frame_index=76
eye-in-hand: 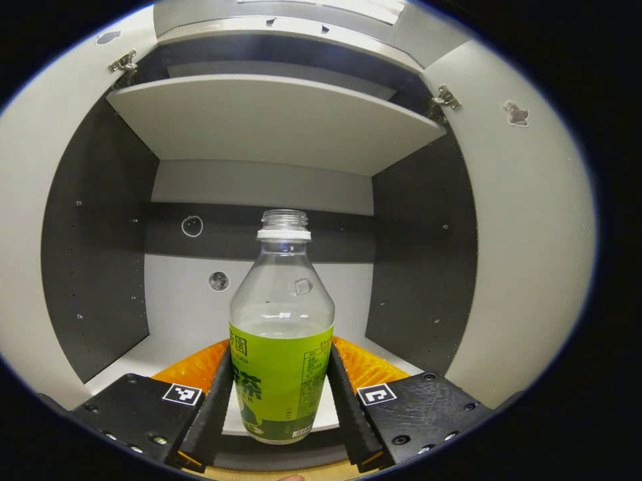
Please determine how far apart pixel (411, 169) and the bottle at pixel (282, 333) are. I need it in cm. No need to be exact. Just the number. 36
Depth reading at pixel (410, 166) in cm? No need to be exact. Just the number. 34
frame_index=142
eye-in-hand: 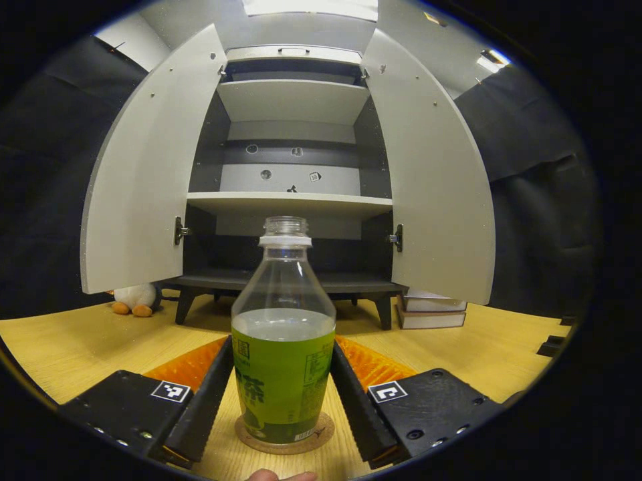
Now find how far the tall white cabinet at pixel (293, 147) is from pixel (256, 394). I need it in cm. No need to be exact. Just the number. 74
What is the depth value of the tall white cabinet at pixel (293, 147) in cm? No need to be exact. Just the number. 66
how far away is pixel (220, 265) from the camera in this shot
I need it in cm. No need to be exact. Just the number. 60
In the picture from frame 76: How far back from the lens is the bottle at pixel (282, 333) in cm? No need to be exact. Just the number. 9
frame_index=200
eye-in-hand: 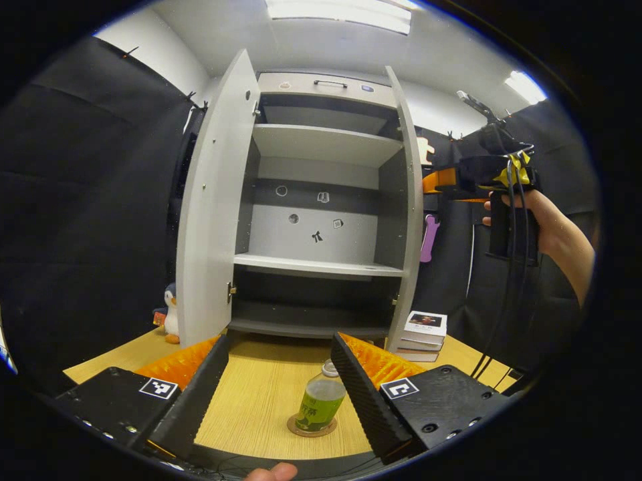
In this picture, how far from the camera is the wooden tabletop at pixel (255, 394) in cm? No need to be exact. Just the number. 33
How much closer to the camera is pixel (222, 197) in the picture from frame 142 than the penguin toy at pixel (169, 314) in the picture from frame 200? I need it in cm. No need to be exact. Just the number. 13
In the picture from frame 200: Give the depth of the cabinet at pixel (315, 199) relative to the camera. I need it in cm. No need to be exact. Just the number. 76
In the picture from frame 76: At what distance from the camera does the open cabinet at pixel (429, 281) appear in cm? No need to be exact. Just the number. 29
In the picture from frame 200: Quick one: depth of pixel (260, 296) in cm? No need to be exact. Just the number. 73
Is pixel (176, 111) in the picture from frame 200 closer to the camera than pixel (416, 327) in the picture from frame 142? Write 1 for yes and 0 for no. 0
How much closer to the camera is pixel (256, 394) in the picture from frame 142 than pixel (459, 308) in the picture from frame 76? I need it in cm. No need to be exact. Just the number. 13
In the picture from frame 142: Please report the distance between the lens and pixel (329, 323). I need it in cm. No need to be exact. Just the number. 11
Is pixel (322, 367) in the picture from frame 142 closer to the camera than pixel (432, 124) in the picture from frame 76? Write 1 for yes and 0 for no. 1
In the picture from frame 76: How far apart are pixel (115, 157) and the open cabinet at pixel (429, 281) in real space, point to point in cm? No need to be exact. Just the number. 49
